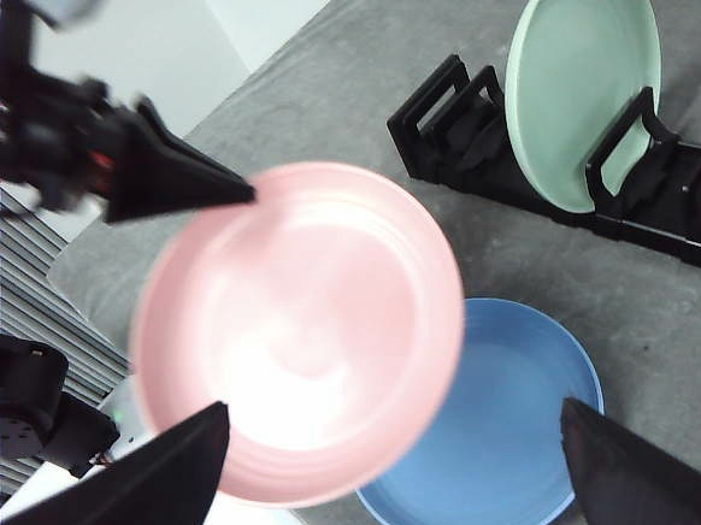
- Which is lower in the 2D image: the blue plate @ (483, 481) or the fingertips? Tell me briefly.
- The blue plate @ (483, 481) is lower in the 2D image.
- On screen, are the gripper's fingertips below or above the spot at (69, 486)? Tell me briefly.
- In the picture, the gripper's fingertips are above the spot at (69, 486).
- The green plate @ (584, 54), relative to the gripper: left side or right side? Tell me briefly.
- Should be right.
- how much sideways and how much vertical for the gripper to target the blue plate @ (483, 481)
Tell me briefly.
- I'd say 2.5 inches right and 7.8 inches down.
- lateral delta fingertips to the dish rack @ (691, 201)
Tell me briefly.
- 8.7 inches right to line up with the dish rack.
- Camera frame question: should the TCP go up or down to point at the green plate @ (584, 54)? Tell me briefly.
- Go up.
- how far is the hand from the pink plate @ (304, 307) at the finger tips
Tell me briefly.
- 9.1 inches.
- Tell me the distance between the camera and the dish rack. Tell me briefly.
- About 16.1 inches.
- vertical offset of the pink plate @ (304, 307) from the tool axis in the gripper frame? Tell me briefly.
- It's 2.6 inches down in the gripper's frame.
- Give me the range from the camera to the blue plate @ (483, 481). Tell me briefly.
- Roughly 15.4 inches.
